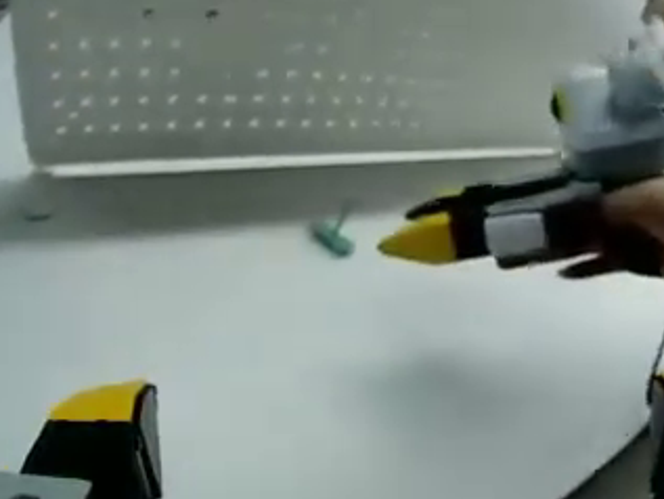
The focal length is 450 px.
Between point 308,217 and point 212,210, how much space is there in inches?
3.43

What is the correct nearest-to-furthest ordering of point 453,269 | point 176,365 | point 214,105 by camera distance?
point 176,365 < point 214,105 < point 453,269

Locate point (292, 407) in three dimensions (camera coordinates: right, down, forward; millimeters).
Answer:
(-28, 103, 277)

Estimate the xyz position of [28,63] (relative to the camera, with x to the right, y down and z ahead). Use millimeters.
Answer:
(-250, -130, 272)

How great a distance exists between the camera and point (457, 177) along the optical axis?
1.660ft

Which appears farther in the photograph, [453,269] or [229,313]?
[453,269]

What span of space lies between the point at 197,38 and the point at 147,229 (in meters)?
0.158

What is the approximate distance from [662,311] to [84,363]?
55.4cm

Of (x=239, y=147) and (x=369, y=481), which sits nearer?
(x=369, y=481)

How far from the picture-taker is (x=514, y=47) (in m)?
0.429

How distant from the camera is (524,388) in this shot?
0.315 meters

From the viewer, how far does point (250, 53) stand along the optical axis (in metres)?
0.343

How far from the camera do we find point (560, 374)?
0.330 metres

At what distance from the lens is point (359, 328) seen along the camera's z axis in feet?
1.091

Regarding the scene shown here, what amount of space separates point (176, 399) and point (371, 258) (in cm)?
20.2

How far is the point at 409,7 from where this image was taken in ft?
1.161

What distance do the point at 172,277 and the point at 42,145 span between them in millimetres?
174

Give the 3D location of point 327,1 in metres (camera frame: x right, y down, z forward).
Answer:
(-0.009, -0.202, 0.327)

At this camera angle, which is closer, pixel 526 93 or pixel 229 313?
pixel 229 313

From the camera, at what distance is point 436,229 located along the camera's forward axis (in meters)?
0.246

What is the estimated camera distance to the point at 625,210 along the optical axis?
0.206m

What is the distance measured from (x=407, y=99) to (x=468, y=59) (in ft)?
0.262

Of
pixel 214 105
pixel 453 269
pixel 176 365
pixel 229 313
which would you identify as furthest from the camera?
pixel 453 269
